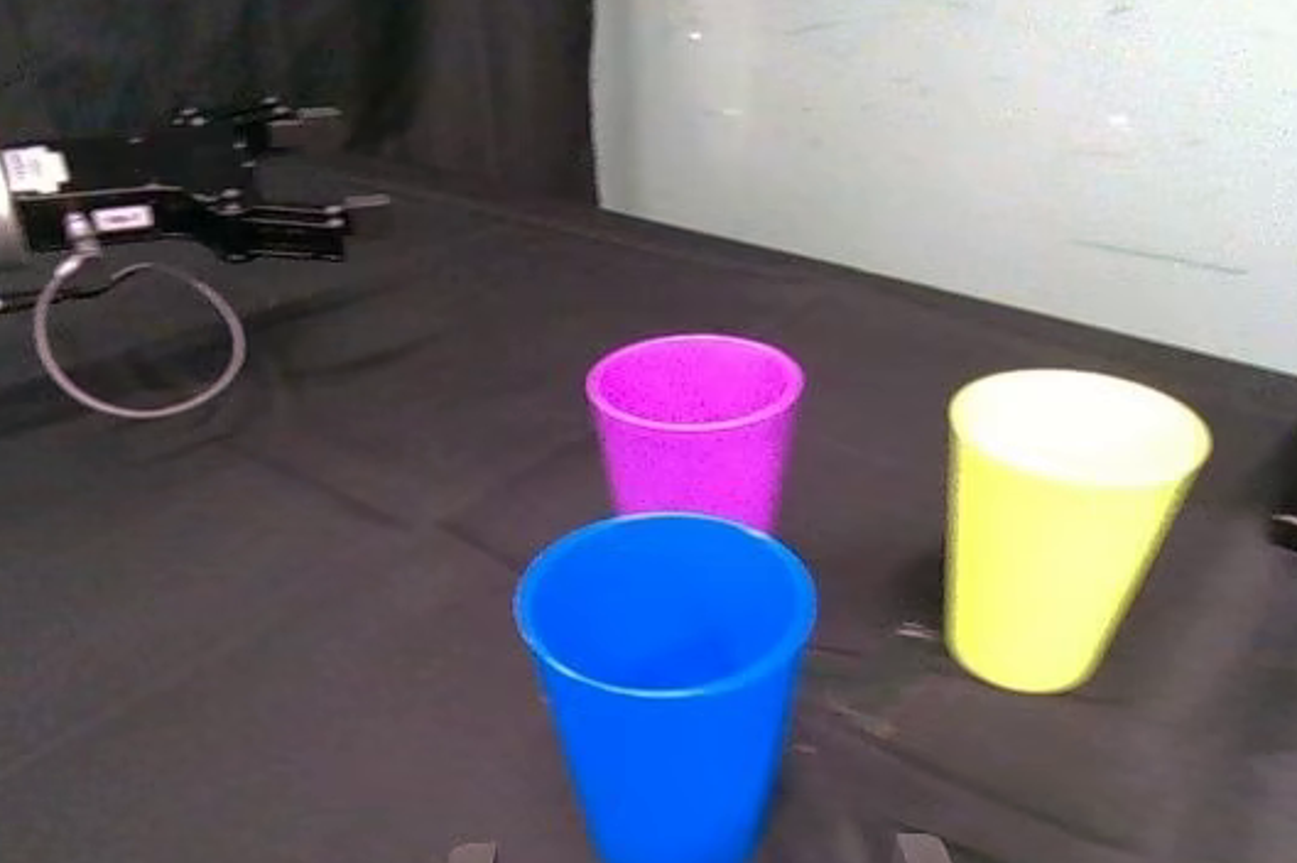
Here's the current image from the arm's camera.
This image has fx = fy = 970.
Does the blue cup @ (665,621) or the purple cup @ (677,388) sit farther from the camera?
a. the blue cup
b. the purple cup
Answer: b. the purple cup
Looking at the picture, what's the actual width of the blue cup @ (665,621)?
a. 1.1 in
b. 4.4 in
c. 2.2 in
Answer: c. 2.2 in
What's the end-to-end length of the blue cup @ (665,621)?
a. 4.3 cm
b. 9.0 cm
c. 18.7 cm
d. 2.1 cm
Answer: b. 9.0 cm
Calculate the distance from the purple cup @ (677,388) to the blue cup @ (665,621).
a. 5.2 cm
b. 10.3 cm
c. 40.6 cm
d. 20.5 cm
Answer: b. 10.3 cm
